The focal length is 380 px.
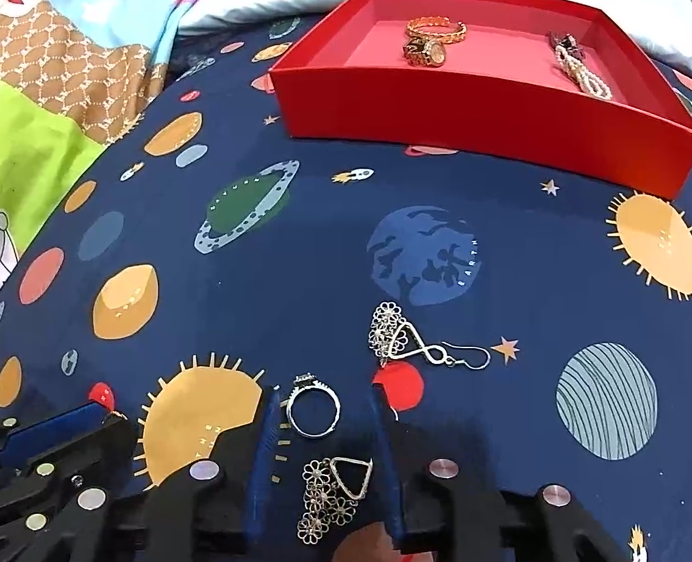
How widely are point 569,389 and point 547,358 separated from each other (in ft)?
0.050

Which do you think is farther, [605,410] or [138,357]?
[138,357]

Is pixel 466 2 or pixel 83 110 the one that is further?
pixel 83 110

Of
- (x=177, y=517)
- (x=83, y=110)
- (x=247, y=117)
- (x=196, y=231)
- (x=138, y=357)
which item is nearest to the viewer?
(x=177, y=517)

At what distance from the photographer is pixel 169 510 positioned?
0.058 metres

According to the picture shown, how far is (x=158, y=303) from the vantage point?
0.569 ft

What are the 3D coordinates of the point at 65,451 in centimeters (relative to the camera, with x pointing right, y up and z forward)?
(-10.0, -6.0, 9.8)

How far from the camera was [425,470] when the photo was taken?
0.075m

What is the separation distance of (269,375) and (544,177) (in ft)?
0.558

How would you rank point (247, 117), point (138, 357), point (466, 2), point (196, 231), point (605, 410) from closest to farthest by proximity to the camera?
point (605, 410) < point (138, 357) < point (196, 231) < point (247, 117) < point (466, 2)

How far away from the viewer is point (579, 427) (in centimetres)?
11.3

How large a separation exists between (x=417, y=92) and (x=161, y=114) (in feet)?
0.824

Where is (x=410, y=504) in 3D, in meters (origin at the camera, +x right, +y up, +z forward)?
(0.014, -0.046, 0.068)

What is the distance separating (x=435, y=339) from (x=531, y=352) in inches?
1.55

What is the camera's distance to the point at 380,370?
13.9 cm

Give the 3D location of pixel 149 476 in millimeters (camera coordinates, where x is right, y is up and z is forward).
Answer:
(-81, -80, 126)

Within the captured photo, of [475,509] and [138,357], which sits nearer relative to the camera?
[475,509]

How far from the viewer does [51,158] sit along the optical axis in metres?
0.294

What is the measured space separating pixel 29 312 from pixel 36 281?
0.027 m

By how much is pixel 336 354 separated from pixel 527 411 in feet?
0.253

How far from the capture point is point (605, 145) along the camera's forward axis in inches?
6.02

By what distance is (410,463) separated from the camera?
0.079m

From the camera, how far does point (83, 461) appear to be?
100 millimetres
